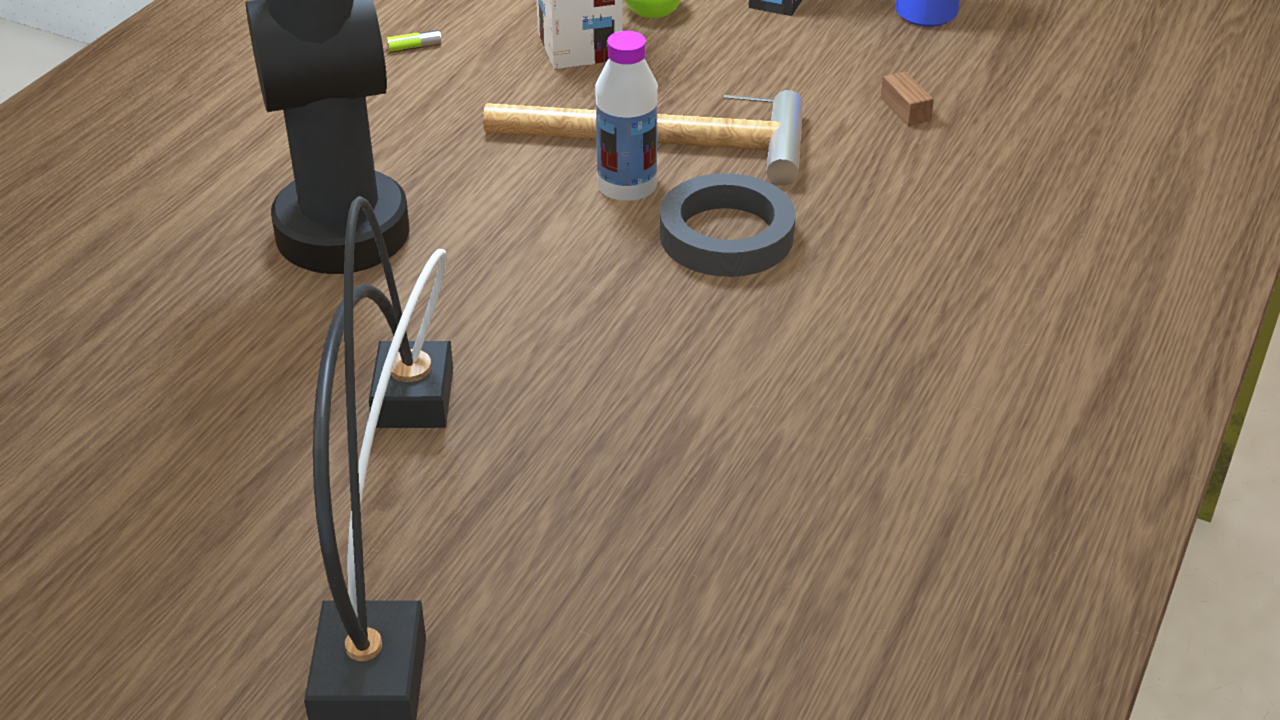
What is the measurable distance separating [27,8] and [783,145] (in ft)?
7.724

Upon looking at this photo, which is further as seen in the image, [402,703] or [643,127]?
[643,127]

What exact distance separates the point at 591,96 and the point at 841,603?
62.9cm

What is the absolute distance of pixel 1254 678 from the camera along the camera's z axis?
2072 mm

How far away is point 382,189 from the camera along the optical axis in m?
1.334

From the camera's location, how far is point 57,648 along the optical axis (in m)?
1.021

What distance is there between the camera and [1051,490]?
1126 mm

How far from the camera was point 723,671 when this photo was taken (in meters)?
1.008

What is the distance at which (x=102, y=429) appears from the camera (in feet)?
3.840

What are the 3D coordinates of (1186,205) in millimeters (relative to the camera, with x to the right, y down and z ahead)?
(457, -129, 1379)

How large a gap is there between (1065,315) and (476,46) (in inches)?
24.81

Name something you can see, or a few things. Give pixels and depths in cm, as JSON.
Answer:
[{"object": "block", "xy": [907, 98], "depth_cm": 146.1}, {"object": "bottle", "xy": [626, 121], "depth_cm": 133.2}]

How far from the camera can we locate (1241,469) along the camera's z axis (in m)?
2.355

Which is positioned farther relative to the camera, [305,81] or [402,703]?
[305,81]

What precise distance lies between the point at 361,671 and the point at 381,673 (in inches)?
0.47

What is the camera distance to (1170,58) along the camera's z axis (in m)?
1.560

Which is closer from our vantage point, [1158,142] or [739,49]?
[1158,142]

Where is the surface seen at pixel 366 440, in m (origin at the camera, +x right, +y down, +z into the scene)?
(-0.163, 0.048, 0.984)
